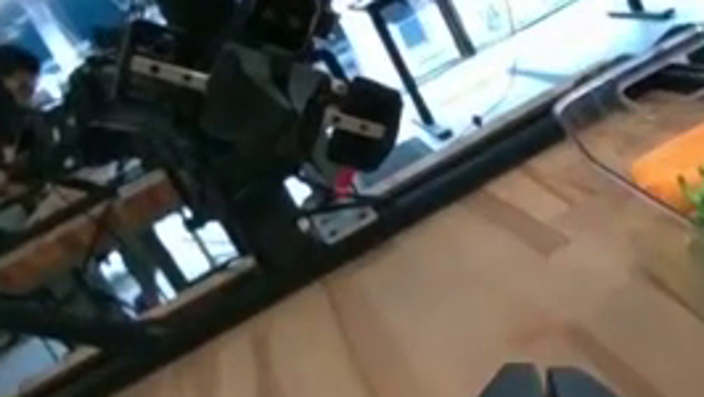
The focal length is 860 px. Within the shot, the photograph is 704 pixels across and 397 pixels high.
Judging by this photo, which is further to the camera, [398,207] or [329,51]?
[398,207]

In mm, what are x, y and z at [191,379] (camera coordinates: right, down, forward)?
(-124, 144, 700)

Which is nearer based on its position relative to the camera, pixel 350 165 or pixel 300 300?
pixel 350 165

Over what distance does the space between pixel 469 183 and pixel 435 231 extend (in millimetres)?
74

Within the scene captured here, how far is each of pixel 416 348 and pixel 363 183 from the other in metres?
0.323

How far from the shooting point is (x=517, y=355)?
1.555 feet

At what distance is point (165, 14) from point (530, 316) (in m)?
0.335

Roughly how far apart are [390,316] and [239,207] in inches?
7.76

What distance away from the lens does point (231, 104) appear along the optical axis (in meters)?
0.628

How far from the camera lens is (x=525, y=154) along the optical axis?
781 mm

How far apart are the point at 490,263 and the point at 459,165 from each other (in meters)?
0.210

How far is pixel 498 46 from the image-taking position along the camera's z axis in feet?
15.154

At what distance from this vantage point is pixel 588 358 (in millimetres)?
437

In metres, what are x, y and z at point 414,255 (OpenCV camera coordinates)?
(0.052, 0.046, 0.699)

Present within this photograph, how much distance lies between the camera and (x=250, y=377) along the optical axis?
2.100 feet

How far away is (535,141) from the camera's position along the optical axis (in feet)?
2.565

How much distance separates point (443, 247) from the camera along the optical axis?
68.7 centimetres

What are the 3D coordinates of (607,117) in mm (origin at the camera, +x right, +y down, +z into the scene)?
(233, -74, 771)

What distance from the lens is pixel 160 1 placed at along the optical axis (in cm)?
63.9

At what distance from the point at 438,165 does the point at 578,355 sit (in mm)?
396
